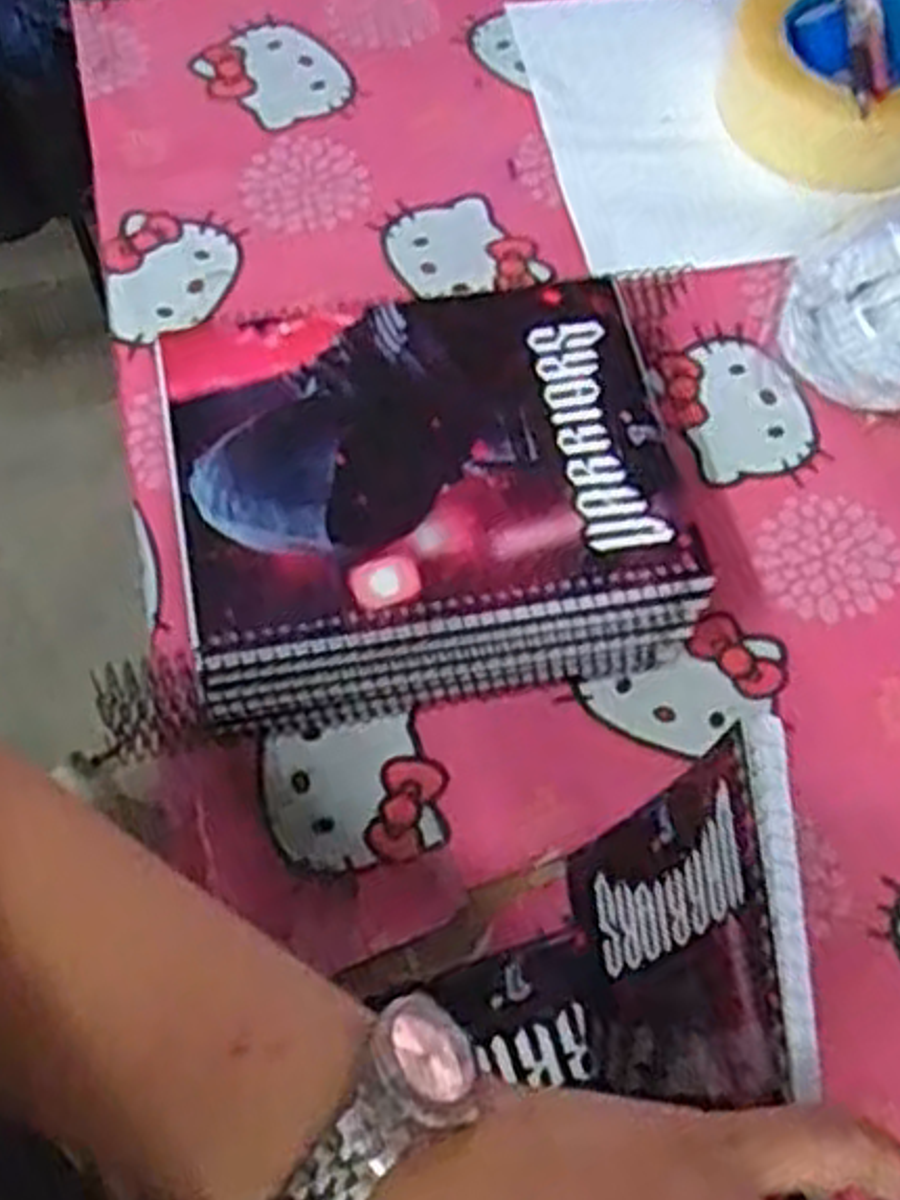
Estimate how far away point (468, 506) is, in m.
0.521
